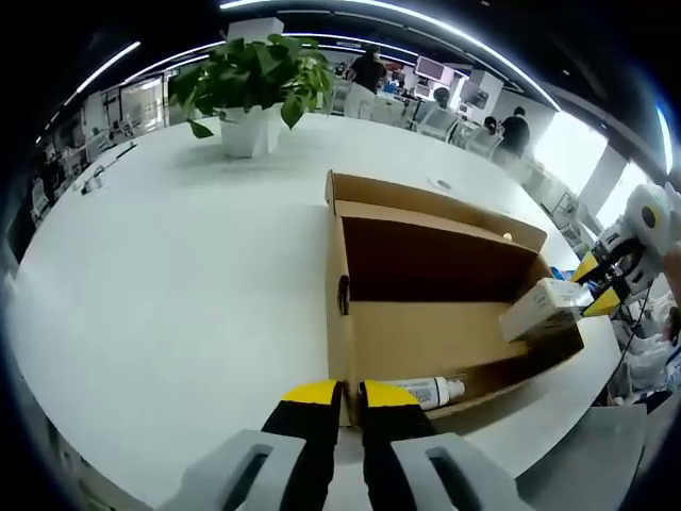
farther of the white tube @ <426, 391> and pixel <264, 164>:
pixel <264, 164>
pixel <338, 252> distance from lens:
15.0 cm
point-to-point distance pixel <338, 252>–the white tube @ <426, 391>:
13.1 cm
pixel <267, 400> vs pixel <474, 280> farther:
pixel <474, 280>
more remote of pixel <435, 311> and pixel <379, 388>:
pixel <435, 311>
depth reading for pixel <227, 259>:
24.0 cm
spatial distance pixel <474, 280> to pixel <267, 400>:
26.9 cm
